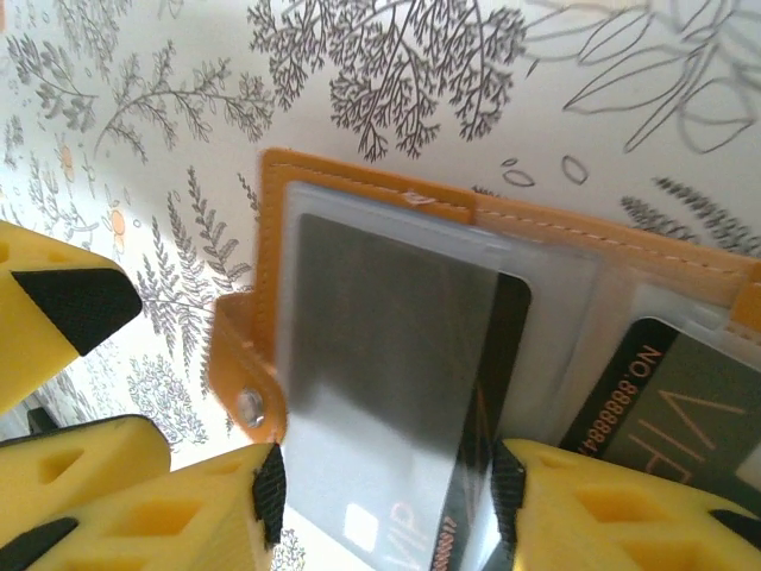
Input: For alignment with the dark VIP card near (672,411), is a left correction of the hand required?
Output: No.
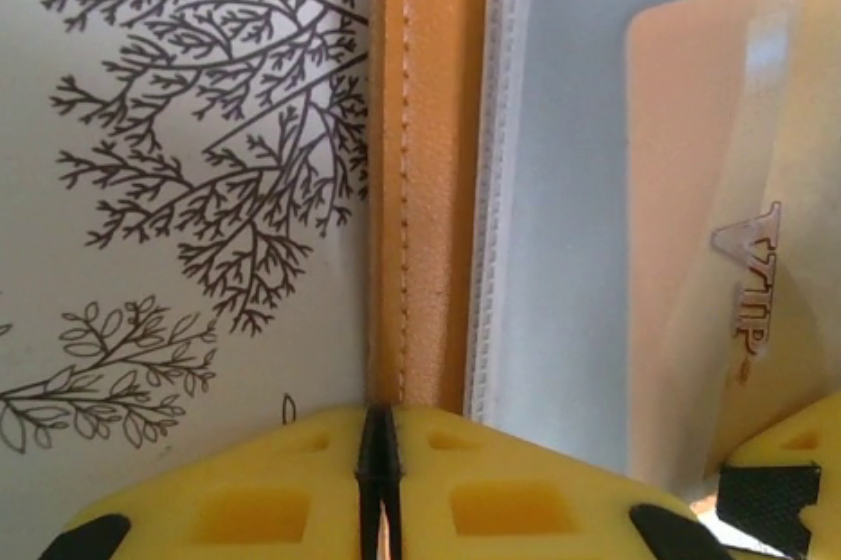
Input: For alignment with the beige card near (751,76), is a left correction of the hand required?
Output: No.
